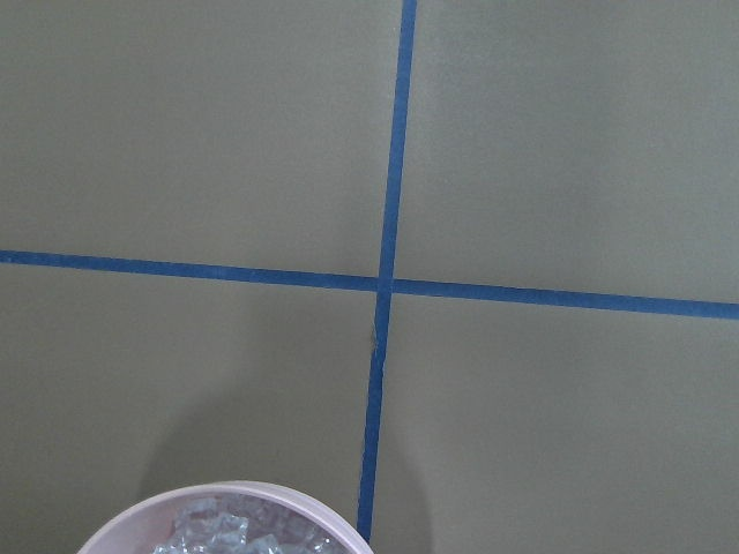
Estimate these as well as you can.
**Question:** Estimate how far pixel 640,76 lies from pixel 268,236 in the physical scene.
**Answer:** Approx. 28.1 cm

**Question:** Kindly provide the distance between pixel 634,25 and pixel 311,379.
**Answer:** Approx. 33.2 cm

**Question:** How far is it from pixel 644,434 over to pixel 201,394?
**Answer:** Approx. 30.0 cm

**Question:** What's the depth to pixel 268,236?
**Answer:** Approx. 38.6 cm

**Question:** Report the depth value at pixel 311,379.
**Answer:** Approx. 37.2 cm

